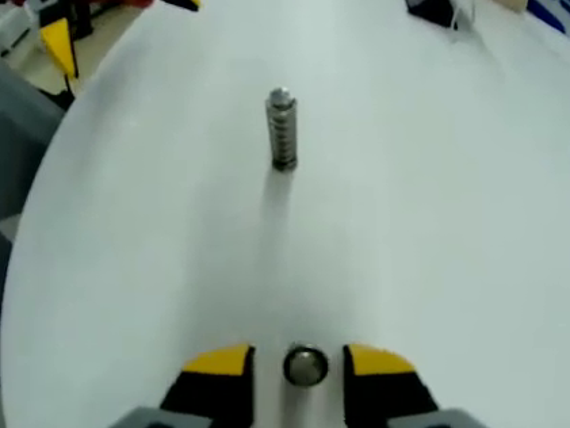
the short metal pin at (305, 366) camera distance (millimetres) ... 80
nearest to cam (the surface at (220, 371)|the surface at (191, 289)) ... surface at (220, 371)
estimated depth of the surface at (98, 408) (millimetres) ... 115
